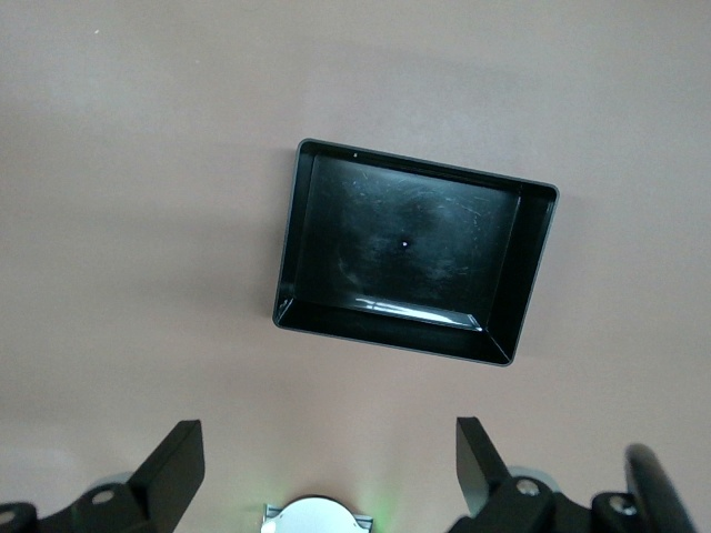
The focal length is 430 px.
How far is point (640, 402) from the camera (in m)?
0.681
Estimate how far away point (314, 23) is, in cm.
56.9
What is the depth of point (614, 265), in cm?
63.4
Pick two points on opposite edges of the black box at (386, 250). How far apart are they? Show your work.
Actual size: about 32.7 cm
Edges: (286, 231), (534, 279)
Apparent size = sqrt((534 - 286)^2 + (279 - 231)^2) = 253 px
